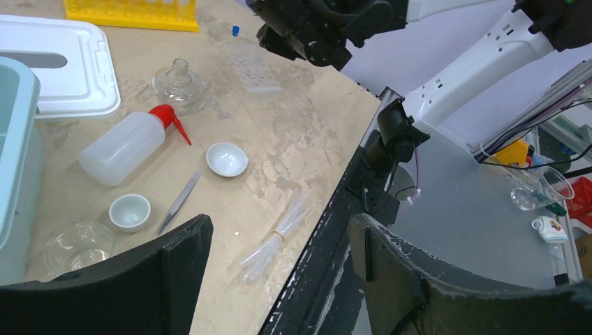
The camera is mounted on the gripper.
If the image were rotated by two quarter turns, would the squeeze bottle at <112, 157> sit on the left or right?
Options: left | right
right
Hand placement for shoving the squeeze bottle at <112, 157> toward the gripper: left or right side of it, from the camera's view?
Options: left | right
left
